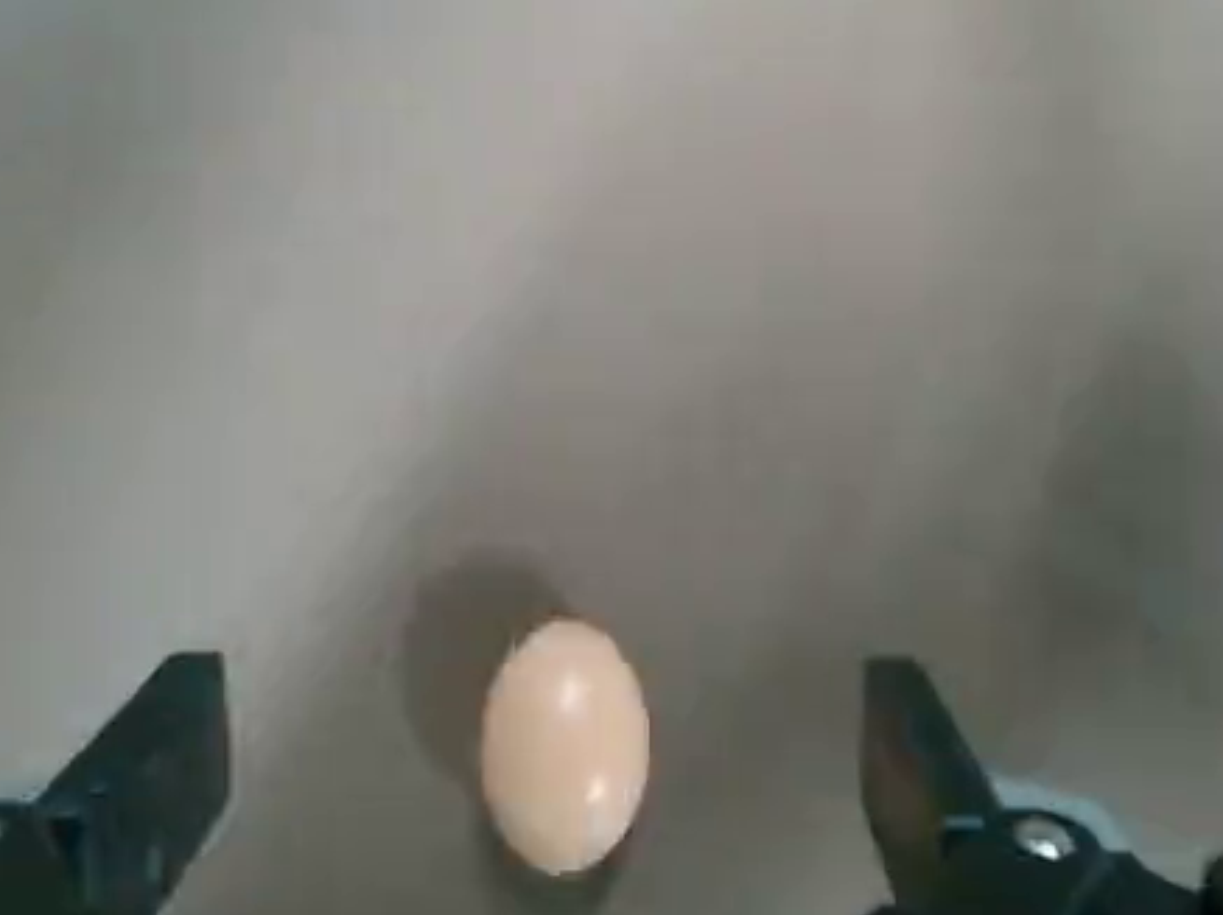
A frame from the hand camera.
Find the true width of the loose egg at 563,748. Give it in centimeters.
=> 4.2 cm.
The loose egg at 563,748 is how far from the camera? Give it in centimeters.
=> 24.9 cm.
